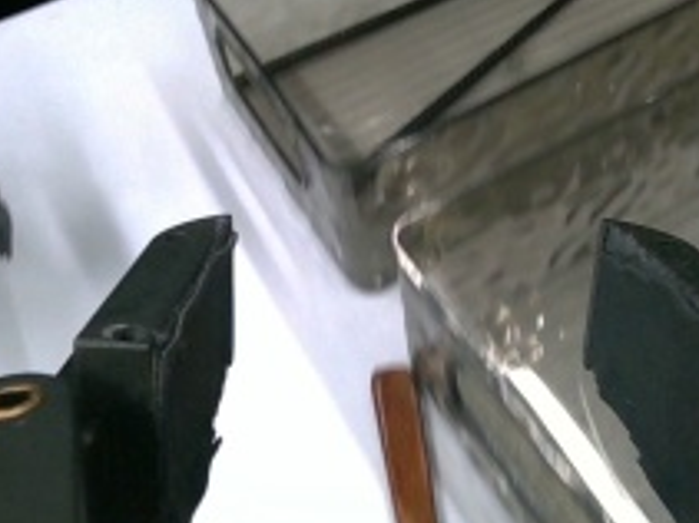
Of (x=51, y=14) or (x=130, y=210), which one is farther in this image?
(x=51, y=14)

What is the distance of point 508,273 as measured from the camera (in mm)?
263

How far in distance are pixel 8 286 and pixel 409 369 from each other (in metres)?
0.181

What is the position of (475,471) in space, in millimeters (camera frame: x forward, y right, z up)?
(239, 41, -68)

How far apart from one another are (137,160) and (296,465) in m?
0.176

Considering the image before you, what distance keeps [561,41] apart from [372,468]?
234 millimetres

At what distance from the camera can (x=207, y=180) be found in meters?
0.334

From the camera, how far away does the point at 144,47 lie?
400 mm

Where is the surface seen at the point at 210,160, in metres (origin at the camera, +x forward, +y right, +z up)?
(0.341, -0.067, 0.048)

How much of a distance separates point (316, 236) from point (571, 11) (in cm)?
18.7

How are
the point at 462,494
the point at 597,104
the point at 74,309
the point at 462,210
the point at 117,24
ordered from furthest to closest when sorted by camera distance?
the point at 117,24 → the point at 74,309 → the point at 597,104 → the point at 462,494 → the point at 462,210

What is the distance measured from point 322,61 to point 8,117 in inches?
6.77

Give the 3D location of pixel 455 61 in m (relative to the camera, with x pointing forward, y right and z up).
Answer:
(0.357, 0.053, 0.101)

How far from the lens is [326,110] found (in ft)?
1.147

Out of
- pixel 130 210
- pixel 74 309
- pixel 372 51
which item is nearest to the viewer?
pixel 74 309

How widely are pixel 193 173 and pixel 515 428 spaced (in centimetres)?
20.7

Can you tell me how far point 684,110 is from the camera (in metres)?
0.240

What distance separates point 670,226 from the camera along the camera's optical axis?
0.934ft

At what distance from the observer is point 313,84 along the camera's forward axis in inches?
14.24

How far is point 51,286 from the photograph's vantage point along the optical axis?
0.309 meters

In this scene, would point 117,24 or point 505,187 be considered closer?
point 505,187

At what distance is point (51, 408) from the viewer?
0.065 metres

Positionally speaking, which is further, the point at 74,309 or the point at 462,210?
the point at 74,309
